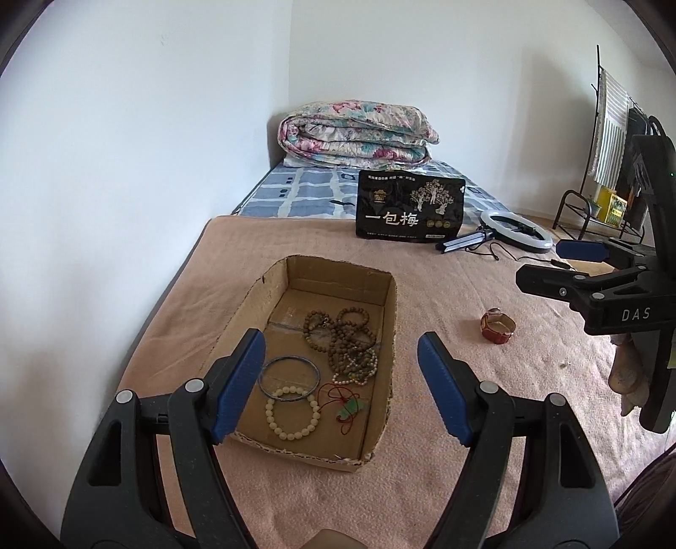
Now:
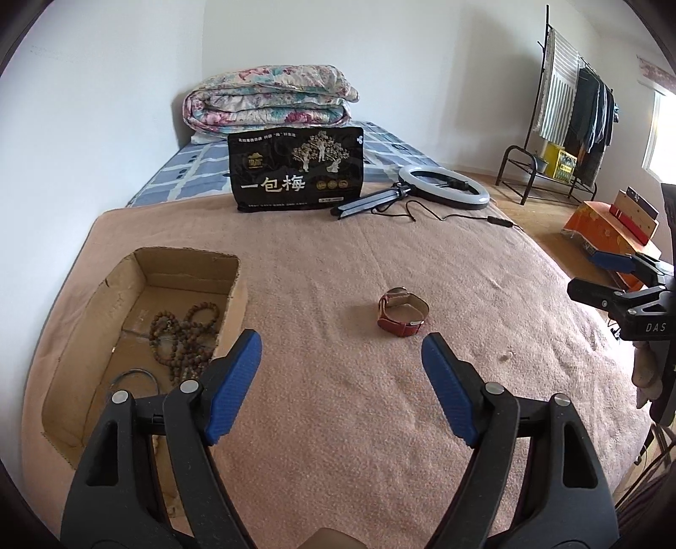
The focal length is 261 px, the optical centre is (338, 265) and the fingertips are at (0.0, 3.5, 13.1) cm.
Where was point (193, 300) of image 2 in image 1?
[340, 304]
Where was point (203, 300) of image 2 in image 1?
[350, 305]
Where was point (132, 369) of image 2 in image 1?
[284, 355]
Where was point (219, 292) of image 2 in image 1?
[360, 300]
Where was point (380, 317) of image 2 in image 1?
[483, 328]
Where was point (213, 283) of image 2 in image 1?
[358, 292]
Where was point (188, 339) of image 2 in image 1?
[345, 334]
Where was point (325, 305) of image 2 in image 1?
[444, 318]
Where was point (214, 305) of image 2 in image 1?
[362, 310]
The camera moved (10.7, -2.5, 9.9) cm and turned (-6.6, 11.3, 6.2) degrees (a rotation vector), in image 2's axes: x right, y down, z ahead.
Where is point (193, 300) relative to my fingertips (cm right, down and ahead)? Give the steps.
In image 1: (340, 304)
Lens distortion: too large to triangulate
Depth by eye ≈ 28.1 cm
Right of the camera ≈ -17.8 cm
Down from the camera ≈ 4.2 cm
From the fingertips = (right, down, depth) − fingertips = (-17.8, 4.2, 28.1) − (0.0, 3.5, 13.1) = (-17.8, 0.7, 15.0) cm
Between the fingers? no
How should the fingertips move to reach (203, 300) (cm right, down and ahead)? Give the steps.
In image 1: (350, 305)
Lens distortion: too large to triangulate
Depth by eye ≈ 28.3 cm
Right of the camera ≈ -16.4 cm
Down from the camera ≈ 4.1 cm
From the fingertips = (right, down, depth) − fingertips = (-16.4, 4.1, 28.3) − (0.0, 3.5, 13.1) = (-16.4, 0.6, 15.2) cm
Between the fingers? no
